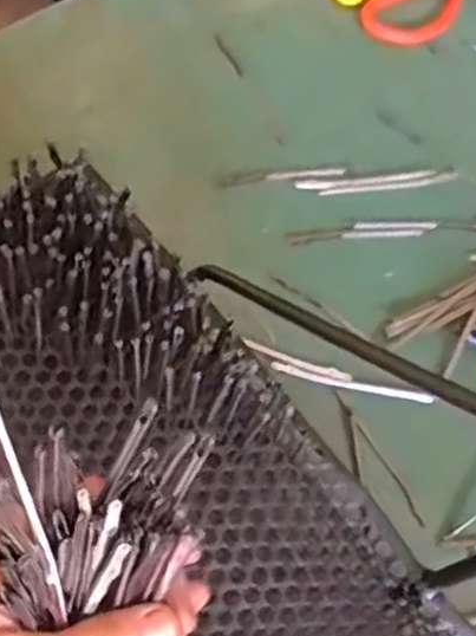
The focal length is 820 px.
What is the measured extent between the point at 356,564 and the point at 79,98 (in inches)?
15.26

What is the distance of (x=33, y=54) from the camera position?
0.613 metres

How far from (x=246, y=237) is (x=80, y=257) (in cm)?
18.7

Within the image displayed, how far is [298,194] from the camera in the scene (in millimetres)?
605

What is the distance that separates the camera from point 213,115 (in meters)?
0.621

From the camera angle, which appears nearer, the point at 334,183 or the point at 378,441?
the point at 378,441

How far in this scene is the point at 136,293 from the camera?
41.3cm

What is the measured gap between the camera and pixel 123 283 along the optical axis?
40.8 centimetres

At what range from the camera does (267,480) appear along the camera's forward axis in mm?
408

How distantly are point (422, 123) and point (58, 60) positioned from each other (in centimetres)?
26.8

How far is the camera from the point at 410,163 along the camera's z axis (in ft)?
2.094

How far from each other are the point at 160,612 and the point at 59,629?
0.035 metres

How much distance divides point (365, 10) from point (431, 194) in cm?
16.3

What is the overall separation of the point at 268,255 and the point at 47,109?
0.623 feet

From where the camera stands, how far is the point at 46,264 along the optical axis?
16.01 inches

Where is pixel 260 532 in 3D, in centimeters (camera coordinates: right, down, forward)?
(1.1, 10.6, 39.9)

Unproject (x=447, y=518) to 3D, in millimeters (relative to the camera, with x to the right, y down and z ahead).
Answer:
(127, 123, 505)

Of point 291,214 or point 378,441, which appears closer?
point 378,441

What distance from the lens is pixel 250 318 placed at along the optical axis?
547 millimetres

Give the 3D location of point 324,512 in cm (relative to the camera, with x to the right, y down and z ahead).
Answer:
(4.4, 9.9, 41.7)
